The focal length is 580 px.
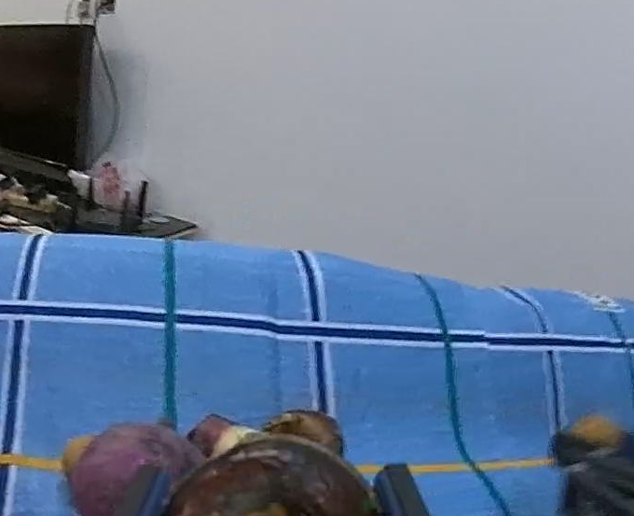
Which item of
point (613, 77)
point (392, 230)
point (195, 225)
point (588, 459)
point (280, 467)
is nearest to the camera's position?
point (280, 467)

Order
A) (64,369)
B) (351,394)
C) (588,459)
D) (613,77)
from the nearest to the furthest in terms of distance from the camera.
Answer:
(588,459) < (64,369) < (351,394) < (613,77)

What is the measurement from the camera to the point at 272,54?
55.69 inches

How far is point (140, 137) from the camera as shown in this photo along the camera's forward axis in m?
1.637

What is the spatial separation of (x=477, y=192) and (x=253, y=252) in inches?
41.12

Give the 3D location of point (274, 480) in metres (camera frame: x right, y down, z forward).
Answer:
(-0.008, 0.041, 0.099)

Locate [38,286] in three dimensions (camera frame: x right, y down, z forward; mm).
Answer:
(-145, 12, 274)

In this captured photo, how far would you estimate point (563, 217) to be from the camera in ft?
3.960

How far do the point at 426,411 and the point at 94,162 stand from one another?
164.1 centimetres

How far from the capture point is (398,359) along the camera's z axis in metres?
0.315

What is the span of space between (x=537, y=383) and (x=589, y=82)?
3.364 ft

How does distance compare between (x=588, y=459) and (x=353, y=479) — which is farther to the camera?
(x=588, y=459)

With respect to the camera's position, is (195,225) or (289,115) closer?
(289,115)

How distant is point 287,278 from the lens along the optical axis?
32.4 cm

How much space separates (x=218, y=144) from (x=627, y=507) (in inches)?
59.00

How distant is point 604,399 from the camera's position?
0.345 m

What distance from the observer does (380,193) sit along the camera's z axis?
4.533ft

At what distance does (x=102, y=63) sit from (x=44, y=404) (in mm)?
1625

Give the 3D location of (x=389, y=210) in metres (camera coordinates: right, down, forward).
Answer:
(0.176, -0.117, 1.382)

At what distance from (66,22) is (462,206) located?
53.70 inches

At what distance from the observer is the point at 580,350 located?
0.353 meters

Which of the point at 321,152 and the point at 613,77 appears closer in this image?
the point at 613,77

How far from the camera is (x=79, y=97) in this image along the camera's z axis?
60.63 inches
